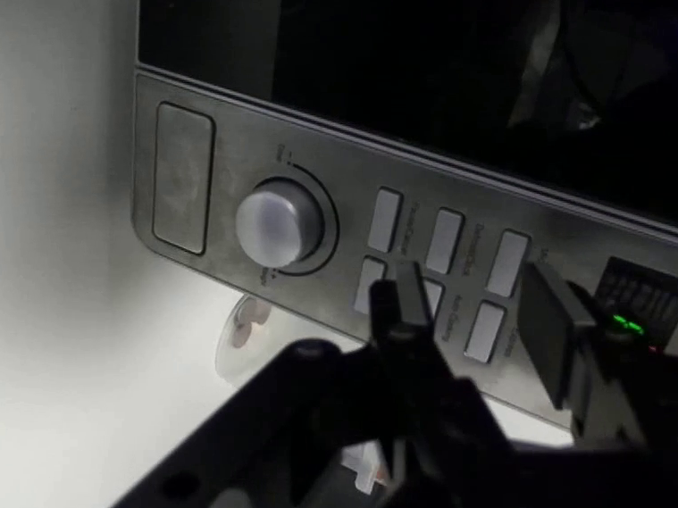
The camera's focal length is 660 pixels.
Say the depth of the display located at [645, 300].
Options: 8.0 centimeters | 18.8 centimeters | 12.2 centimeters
18.8 centimeters
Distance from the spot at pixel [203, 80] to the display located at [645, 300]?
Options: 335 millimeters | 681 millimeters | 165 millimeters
165 millimeters
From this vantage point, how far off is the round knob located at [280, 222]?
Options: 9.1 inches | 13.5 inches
9.1 inches
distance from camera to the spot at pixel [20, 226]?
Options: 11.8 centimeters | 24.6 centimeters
24.6 centimeters
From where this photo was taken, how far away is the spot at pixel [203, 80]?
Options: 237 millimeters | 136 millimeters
237 millimeters
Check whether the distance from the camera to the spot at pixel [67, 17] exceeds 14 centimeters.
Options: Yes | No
Yes
